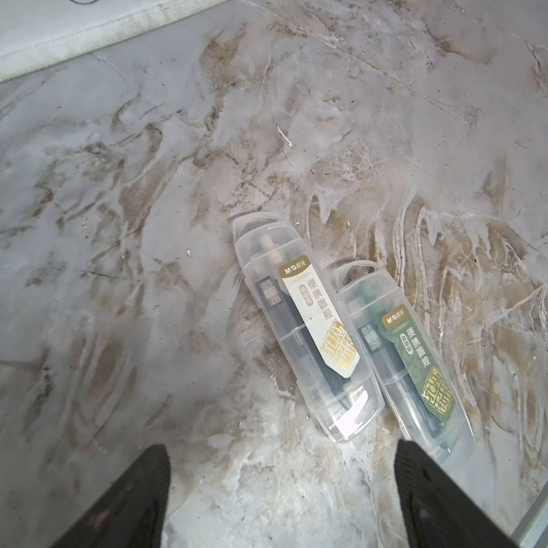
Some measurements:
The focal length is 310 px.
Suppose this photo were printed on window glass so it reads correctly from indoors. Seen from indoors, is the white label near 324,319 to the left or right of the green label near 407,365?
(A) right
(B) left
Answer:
B
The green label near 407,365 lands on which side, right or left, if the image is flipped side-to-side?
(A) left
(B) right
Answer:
A
